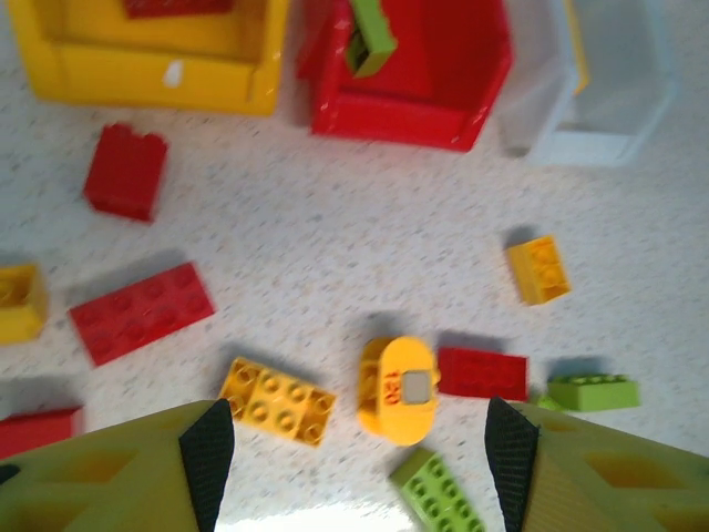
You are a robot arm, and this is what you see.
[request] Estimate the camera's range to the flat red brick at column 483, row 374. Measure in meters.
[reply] approx. 0.29 meters
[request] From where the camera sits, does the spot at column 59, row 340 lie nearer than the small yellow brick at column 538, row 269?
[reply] yes
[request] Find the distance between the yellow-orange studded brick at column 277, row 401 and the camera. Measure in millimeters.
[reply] approx. 237 millimeters
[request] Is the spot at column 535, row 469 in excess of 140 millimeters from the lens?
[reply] no
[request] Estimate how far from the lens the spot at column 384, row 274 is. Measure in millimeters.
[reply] approx. 298 millimeters
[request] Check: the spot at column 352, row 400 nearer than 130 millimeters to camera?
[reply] no
